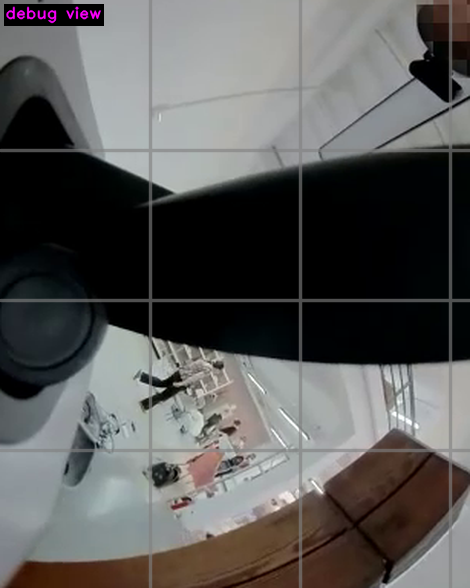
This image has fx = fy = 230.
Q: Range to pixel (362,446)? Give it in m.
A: 2.77m.
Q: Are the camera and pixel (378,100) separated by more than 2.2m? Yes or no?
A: No.
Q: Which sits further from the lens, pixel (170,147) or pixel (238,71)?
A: Pixel (170,147).
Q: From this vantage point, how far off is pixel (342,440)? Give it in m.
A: 2.72m.
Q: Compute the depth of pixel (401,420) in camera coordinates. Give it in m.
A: 3.24m.
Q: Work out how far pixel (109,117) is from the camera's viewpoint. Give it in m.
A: 0.85m.
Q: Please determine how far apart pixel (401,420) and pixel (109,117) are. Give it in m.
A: 5.10m.
